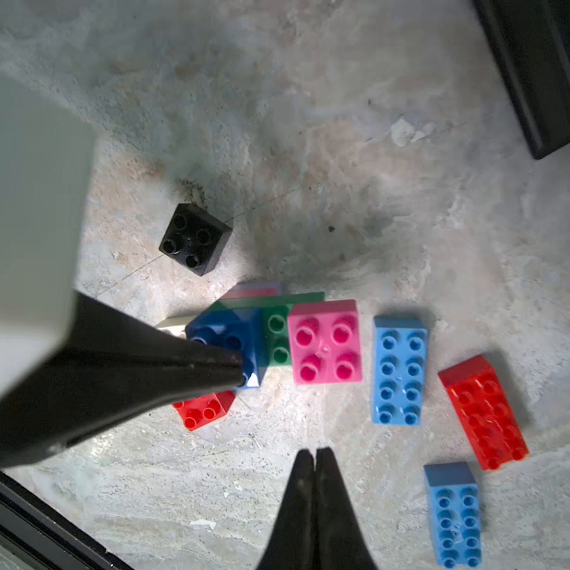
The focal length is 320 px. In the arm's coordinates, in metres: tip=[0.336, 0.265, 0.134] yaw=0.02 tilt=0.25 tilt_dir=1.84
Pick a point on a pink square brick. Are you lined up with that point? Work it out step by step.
Pink square brick: at (323, 324)
Going straight down, the gripper lands at: (317, 376)
Error right in the picture ≈ 0.001 m
Error up in the picture ≈ 0.023 m
Picture right, in the arm's axes = (cos(yaw), sin(yaw)) = (cos(0.02), sin(0.02)) = (1.000, 0.020)
Picture up, in the arm's axes = (-sin(yaw), cos(yaw)) = (-0.020, 1.000)
Move = error right × picture right + error up × picture up = 0.001 × (1.000, 0.020) + 0.023 × (-0.020, 1.000) = (0.001, 0.023) m
New position = tip + move = (0.336, 0.265) + (0.001, 0.023) = (0.337, 0.288) m
Distance to move = √(0.001² + 0.023²) = 0.023 m
Lined up (within 0.02 m)? 0.023 ≥ 0.02, so no
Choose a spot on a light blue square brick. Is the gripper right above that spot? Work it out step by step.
Light blue square brick: at (402, 336)
Going straight down, the gripper lands at: (317, 376)
Error right in the picture ≈ 0.050 m
Error up in the picture ≈ -0.004 m
Picture right, in the arm's axes = (cos(yaw), sin(yaw)) = (cos(0.02), sin(0.02)) = (1.000, 0.020)
Picture up, in the arm's axes = (-sin(yaw), cos(yaw)) = (-0.020, 1.000)
Move = error right × picture right + error up × picture up = 0.050 × (1.000, 0.020) + (-0.004) × (-0.020, 1.000) = (0.050, -0.003) m
New position = tip + move = (0.336, 0.265) + (0.050, -0.003) = (0.386, 0.262) m
Distance to move = √(0.050² + (-0.003)²) = 0.050 m
Lined up (within 0.02 m)? 0.050 ≥ 0.02, so no
